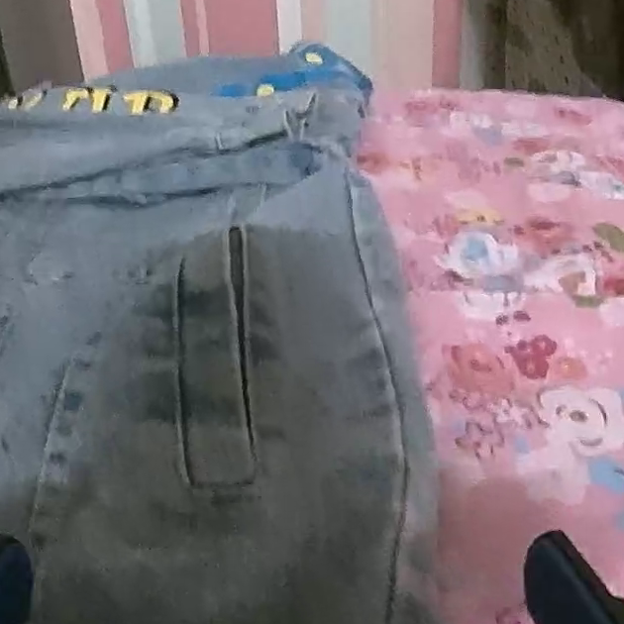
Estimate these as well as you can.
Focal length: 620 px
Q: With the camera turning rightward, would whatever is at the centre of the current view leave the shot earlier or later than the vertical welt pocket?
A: later
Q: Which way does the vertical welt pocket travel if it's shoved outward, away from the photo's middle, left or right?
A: left
